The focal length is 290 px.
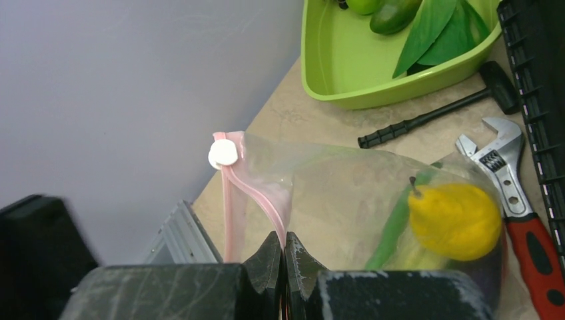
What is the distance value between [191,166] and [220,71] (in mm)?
217

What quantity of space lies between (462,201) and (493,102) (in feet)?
0.60

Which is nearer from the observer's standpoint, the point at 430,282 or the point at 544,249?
the point at 430,282

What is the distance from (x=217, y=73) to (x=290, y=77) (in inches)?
5.90

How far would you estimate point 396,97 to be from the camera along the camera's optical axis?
16.48 inches

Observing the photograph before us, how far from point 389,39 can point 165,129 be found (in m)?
0.44

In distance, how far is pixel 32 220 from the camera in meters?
0.13

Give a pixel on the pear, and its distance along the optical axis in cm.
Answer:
(455, 220), 26.1 cm

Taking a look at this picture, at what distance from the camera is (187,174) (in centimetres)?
64.4

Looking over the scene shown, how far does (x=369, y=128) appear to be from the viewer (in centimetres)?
45.9

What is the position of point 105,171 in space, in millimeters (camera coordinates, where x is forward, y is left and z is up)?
(538, 341, -14)

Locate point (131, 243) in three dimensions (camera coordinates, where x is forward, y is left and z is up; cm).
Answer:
(65.1, 35.4, -18.1)

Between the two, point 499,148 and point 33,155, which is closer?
point 499,148

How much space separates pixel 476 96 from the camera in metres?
0.37

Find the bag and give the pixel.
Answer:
[346, 180]

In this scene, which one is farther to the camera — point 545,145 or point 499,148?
point 499,148

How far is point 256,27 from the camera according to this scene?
56.3cm

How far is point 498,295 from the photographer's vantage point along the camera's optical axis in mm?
297

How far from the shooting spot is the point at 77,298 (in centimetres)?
3.1
